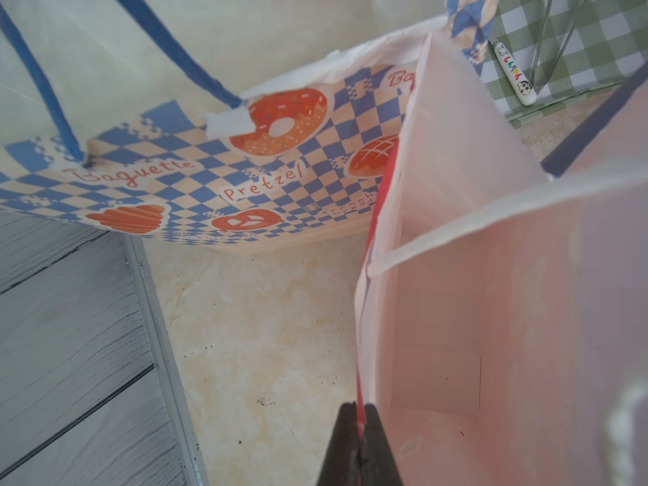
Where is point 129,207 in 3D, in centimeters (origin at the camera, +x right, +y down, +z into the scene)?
(-10.9, -1.8, 16.9)

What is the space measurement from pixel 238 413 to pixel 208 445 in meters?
0.064

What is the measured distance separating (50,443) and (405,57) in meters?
0.472

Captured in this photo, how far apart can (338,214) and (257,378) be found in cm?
23.7

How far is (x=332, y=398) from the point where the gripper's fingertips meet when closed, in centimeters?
26.3

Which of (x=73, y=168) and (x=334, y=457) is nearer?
(x=334, y=457)

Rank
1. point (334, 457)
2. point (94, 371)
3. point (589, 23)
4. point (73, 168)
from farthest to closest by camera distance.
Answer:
point (94, 371)
point (589, 23)
point (73, 168)
point (334, 457)

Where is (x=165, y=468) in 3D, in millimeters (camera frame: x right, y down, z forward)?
(-214, 288, 377)

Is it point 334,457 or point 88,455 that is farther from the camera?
point 88,455

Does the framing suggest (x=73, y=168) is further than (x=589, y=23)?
No

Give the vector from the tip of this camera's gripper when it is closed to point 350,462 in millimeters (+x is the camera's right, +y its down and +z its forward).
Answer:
(-3, -6, -28)

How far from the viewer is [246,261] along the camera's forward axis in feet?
1.254

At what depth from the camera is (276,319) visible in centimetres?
36.0

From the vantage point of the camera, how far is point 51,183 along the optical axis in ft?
0.437

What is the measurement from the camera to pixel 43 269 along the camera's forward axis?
38.2 cm

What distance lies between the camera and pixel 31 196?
0.139 m

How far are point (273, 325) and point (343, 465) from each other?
0.310 m

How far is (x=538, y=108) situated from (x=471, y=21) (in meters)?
0.288

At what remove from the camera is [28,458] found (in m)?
0.298

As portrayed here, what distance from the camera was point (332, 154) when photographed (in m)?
0.158

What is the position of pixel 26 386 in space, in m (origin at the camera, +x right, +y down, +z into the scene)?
(-0.319, 0.146, 0.321)

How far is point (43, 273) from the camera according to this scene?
1.248 feet

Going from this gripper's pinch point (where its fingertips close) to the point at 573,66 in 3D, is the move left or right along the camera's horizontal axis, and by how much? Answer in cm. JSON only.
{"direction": "right", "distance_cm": 27.2}

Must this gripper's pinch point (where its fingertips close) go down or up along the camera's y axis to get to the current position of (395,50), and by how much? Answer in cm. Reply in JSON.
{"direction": "up", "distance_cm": 12.0}

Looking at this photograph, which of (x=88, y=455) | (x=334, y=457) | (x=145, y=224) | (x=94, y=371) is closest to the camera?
(x=334, y=457)

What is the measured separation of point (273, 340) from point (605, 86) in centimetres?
47.2

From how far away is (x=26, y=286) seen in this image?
36.1cm
